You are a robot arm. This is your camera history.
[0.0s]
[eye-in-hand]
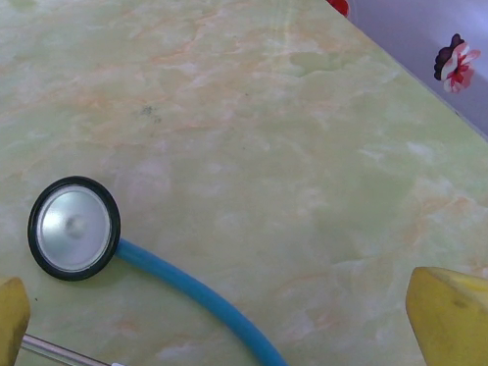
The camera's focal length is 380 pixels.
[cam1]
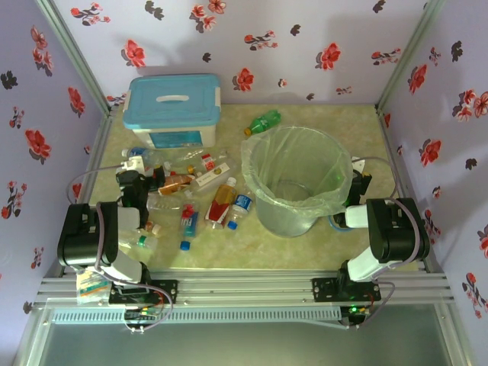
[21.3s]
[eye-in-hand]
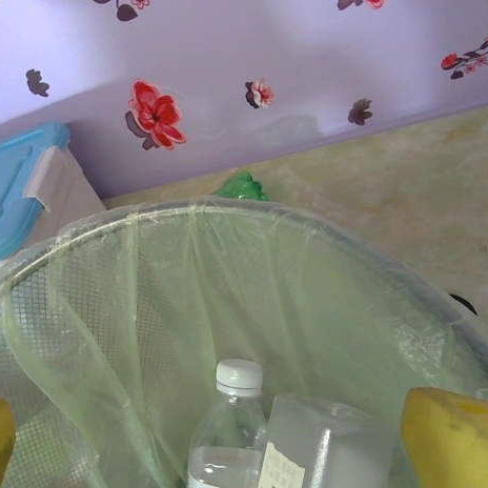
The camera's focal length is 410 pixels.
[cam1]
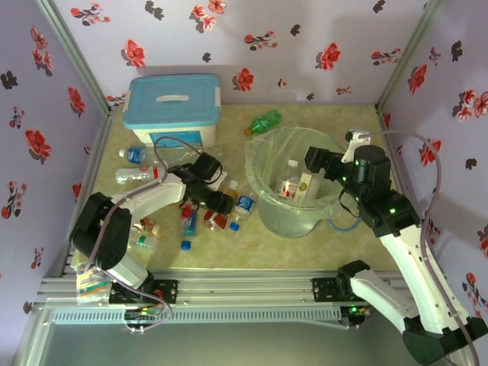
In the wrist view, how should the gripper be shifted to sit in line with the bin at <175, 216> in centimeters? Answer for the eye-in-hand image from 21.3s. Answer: Left 1.3 cm, then up 0.6 cm.
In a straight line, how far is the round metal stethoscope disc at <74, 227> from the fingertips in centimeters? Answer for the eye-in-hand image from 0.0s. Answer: 9.6 cm.
